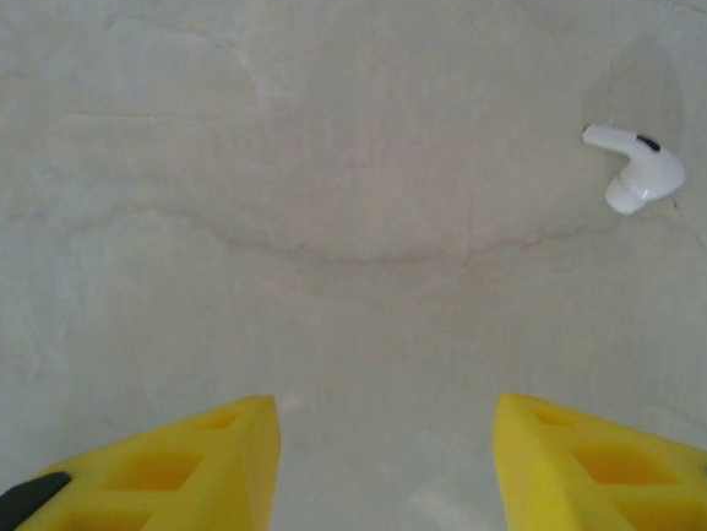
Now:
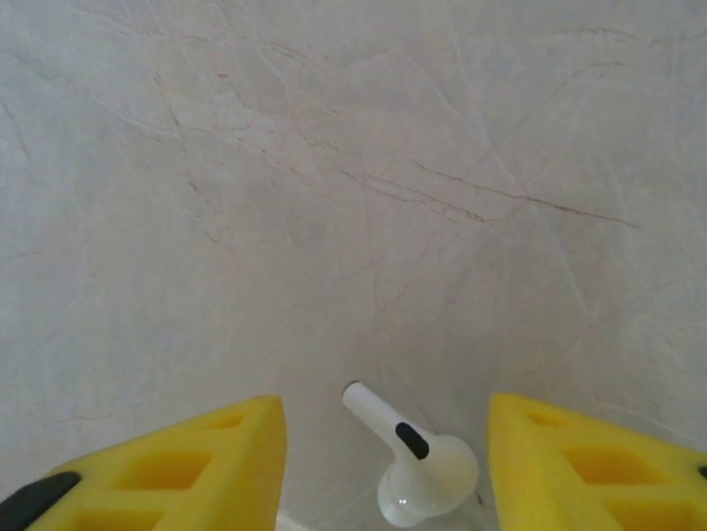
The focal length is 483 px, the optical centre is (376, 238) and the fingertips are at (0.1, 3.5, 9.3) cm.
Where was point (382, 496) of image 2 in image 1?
[610, 196]
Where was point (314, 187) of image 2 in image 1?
out of view
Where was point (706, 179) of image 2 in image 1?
out of view
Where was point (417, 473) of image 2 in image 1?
[647, 167]
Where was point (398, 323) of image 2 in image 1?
[629, 85]
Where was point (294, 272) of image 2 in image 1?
[547, 54]
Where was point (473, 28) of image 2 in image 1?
out of view
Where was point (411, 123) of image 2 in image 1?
out of view
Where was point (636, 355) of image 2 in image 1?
out of view
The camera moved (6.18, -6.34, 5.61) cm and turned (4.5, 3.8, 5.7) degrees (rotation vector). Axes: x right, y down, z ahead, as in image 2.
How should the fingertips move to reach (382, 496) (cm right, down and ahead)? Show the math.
In image 1: (610, 196)
Lens distortion: small
Corrected for the turn = (610, 196) rotated by (-4.5, -3.8, -5.7) degrees = (567, 214)
Parallax in y = 214 - 496 = -282 px
Pixels from centre = 214 - 238 = -24 px
Depth = (focal length · move down - pixels from centre · move ahead) / parallax = (483 · (-6.34) - (-24) · 5.61) / (-282) = (-3062.22 - (-134.64)) / (-282) = -2927.58 / (-282) = 10.4 cm
Right of the camera = (x - centre x) · depth / focal length = (382 - 376) · 10.4 / 483 = 0.1 cm
Down from the camera = (y - centre y) · depth / focal length = (496 - 238) · 10.4 / 483 = 5.6 cm
Offset = (right, down, depth) - fingertips = (0.1, 5.6, 10.4) - (0.1, 3.5, 9.3) = (0.0, 2.1, 1.1) cm
Between the fingers? no
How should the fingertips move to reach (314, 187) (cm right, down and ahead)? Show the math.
In image 1: out of view, so can't triangulate
Estimated depth ≈ 11.6 cm
Right of the camera = (x - centre x) · depth / focal length = (314 - 376) · 11.6 / 483 = -1.5 cm
Down from the camera = (y - centre y) · depth / focal length = (187 - 238) · 11.6 / 483 = -1.2 cm
Offset = (right, down, depth) - fingertips = (-1.5, -1.2, 11.6) - (0.1, 3.5, 9.3) = (-1.6, -4.7, 2.3) cm
Between the fingers? no
